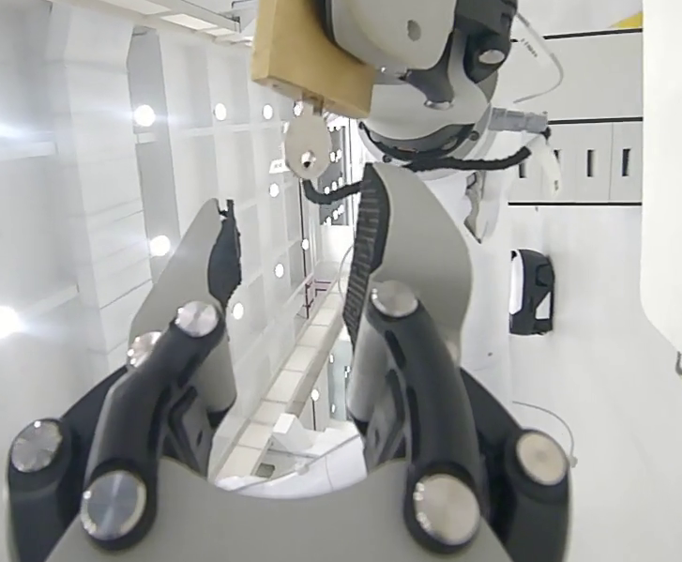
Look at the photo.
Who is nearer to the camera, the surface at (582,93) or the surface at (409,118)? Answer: surface at (409,118)
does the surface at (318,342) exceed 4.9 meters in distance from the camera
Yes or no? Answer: Yes
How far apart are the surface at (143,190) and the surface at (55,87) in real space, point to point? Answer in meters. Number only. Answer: 1.20
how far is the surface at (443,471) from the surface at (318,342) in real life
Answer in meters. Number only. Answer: 6.43
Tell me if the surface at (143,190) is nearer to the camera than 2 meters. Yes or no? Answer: No
